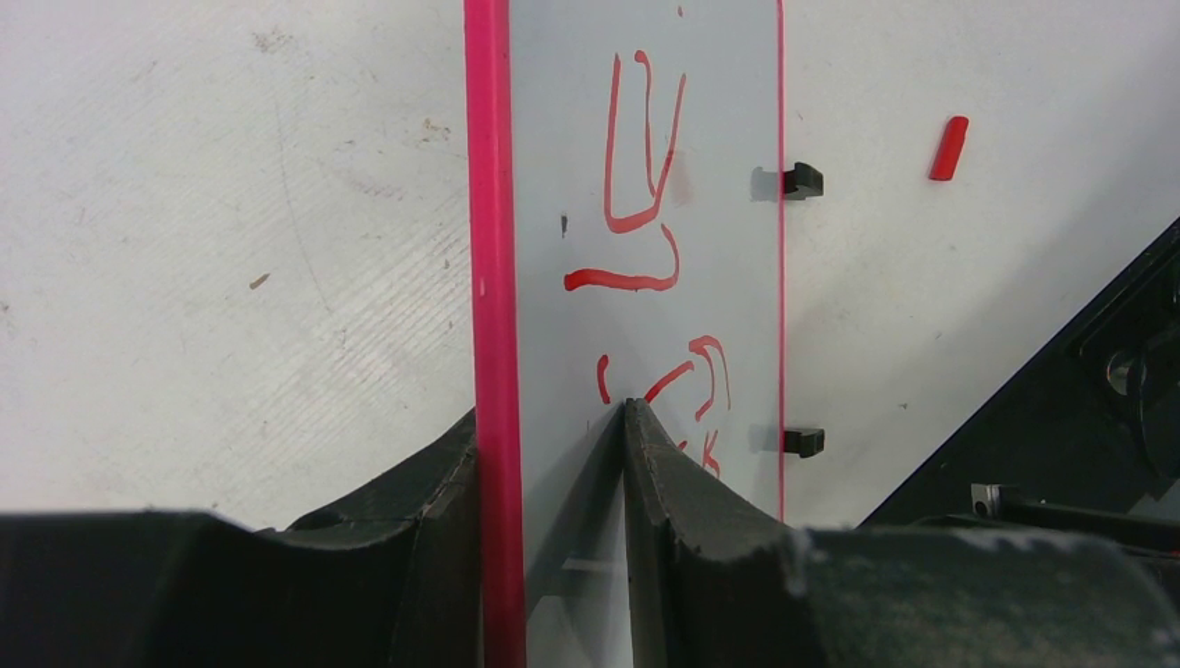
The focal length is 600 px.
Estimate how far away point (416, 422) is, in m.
0.342
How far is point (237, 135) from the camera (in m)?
0.323
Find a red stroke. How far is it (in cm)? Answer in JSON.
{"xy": [587, 277], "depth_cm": 13.1}
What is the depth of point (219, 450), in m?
0.328
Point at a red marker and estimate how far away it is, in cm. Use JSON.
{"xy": [956, 125], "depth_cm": 37.7}
